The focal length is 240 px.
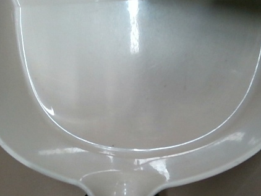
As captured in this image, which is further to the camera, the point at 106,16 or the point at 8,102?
the point at 106,16

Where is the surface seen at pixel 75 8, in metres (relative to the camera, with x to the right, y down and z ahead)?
(-0.047, -0.077, 0.215)

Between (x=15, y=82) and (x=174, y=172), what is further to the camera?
(x=15, y=82)

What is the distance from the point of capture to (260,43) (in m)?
0.19

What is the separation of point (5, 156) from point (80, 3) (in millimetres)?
151

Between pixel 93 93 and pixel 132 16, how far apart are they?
0.237 ft

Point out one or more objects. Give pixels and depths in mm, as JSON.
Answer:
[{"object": "dustpan", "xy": [142, 91], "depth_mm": 199}]

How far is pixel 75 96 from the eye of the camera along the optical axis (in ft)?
0.68

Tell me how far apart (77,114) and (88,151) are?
1.36 inches

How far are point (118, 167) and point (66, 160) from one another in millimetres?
37

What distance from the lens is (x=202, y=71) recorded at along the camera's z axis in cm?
19.5

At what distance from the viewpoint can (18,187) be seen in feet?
0.69

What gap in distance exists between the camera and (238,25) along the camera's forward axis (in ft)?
0.64

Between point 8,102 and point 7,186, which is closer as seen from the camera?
point 8,102

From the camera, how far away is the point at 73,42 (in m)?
0.21

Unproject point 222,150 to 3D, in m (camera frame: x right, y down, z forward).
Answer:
(0.061, 0.034, 0.153)

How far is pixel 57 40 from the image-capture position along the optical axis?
0.703 ft

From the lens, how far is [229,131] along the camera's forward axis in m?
0.17
